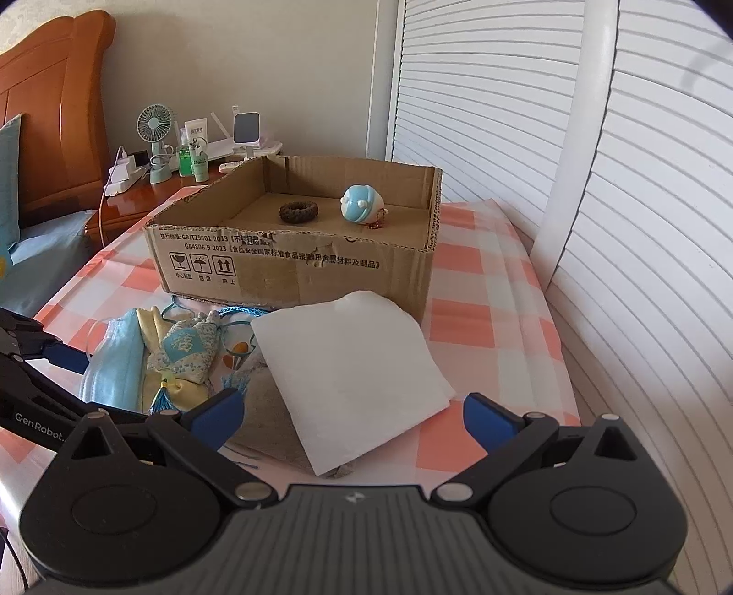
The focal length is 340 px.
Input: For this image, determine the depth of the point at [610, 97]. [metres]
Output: 0.223 m
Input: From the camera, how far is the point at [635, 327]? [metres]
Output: 0.258 m
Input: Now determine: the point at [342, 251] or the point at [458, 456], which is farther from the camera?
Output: the point at [342, 251]
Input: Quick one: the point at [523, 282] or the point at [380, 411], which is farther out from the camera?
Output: the point at [523, 282]
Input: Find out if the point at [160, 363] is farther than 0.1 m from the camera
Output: yes
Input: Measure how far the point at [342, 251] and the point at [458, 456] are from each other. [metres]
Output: 0.157 m
